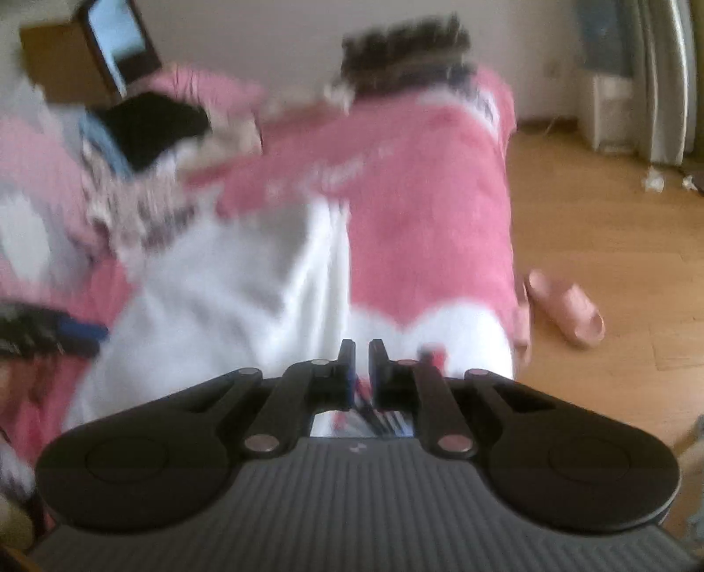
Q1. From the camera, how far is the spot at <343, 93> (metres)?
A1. 0.590 metres.

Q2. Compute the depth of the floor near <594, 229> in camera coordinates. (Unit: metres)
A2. 0.822 metres.

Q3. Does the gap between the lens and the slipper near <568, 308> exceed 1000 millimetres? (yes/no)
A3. No.

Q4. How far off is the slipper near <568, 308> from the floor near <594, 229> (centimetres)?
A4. 40.1 centimetres.

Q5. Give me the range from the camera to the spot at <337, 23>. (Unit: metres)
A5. 1.310 metres.

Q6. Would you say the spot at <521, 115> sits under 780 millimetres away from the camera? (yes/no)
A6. No.

